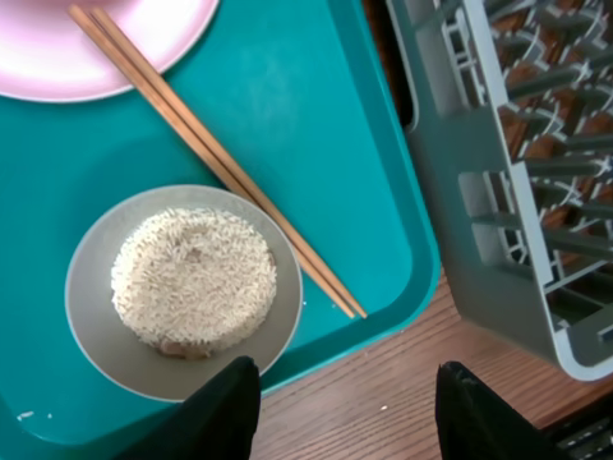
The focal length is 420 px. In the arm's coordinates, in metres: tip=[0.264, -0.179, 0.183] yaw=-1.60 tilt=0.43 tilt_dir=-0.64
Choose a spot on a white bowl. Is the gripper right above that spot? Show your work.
White bowl: pixel (160, 377)
Going straight down, the gripper lands at: (278, 257)
Gap right in the image ≈ -0.068 m
Gap up in the image ≈ -0.066 m
Image right, in the arm's axes = (cos(yaw), sin(yaw)) = (cos(-1.60), sin(-1.60)) = (-0.029, -1.000)
Image up, in the arm's axes = (-sin(yaw), cos(yaw)) = (1.000, -0.029)
Move = gap right × image right + gap up × image up = -0.068 × (-0.029, -1.000) + (-0.066) × (1.000, -0.029) = (-0.064, 0.070) m
Target = tip + move = (0.264, -0.179) + (-0.064, 0.070) = (0.200, -0.109) m
Length of the move = √((-0.064)² + 0.070²) = 0.095 m
Lined up (within 0.02 m)? 0.095 ≥ 0.02, so no
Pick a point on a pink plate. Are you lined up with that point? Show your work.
Pink plate: pixel (18, 51)
Going straight down, the gripper lands at: (278, 257)
Gap right in the image ≈ -0.136 m
Gap up in the image ≈ 0.112 m
Image right, in the arm's axes = (cos(yaw), sin(yaw)) = (cos(-1.60), sin(-1.60)) = (-0.029, -1.000)
Image up, in the arm's axes = (-sin(yaw), cos(yaw)) = (1.000, -0.029)
Move = gap right × image right + gap up × image up = -0.136 × (-0.029, -1.000) + 0.112 × (1.000, -0.029) = (0.116, 0.133) m
Target = tip + move = (0.264, -0.179) + (0.116, 0.133) = (0.380, -0.046) m
Length of the move = √(0.116² + 0.133²) = 0.176 m
Lined up (within 0.02 m)? 0.176 ≥ 0.02, so no
